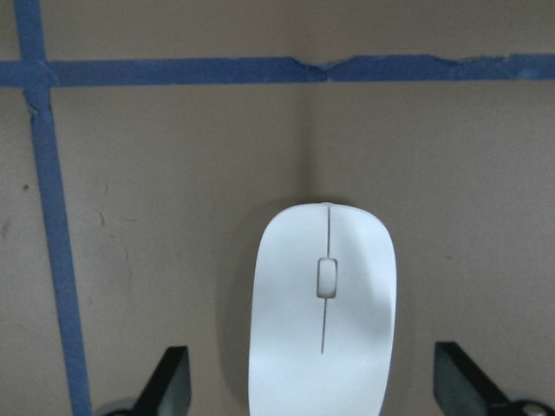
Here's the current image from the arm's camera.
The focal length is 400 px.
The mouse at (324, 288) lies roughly 2.6 cm from the fingertips.
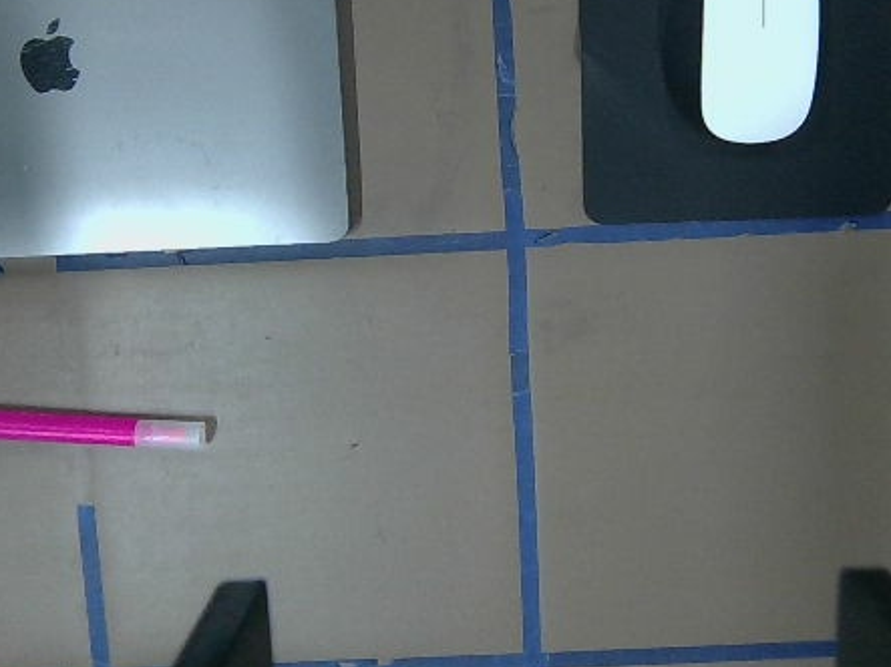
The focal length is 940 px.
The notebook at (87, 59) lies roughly 43.1 cm from the fingertips.
